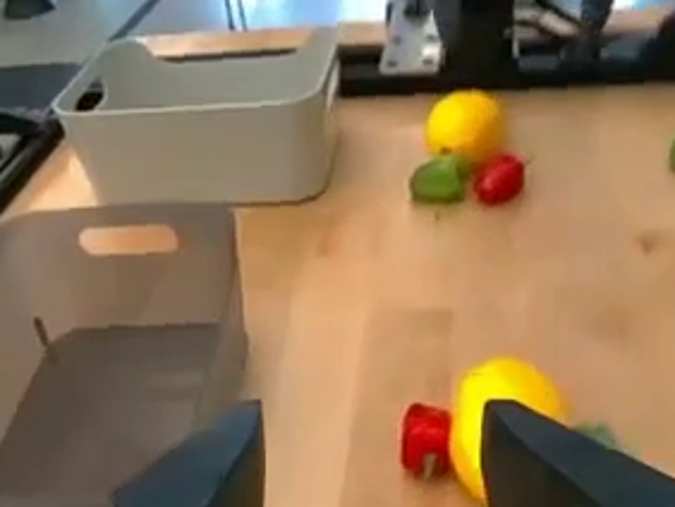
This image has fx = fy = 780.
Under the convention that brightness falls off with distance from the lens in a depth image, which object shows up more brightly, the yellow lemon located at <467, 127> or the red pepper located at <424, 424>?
the red pepper
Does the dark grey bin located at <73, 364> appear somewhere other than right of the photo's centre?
yes
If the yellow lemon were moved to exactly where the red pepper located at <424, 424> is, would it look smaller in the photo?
no
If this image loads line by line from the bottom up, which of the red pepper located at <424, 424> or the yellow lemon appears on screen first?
the red pepper
